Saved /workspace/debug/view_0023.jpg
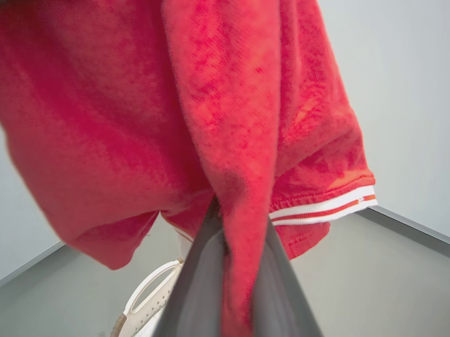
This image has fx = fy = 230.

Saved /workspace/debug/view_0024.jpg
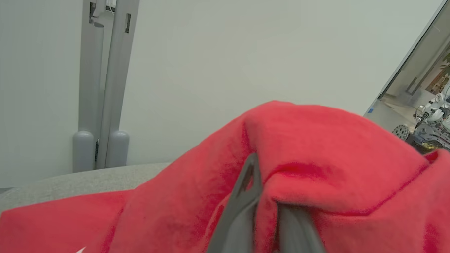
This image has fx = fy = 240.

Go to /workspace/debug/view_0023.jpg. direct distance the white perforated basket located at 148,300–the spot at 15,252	334 mm.
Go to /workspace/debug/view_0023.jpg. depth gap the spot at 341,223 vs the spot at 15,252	193 mm.
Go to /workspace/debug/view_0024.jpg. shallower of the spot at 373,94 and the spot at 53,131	The spot at 53,131.
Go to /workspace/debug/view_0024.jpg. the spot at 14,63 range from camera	450 mm.
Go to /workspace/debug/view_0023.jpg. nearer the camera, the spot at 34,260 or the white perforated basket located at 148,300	The white perforated basket located at 148,300.
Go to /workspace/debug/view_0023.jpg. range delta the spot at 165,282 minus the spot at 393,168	-112 mm.
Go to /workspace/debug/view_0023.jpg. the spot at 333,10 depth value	466 mm.
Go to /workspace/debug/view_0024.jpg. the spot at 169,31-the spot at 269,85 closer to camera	The spot at 169,31.
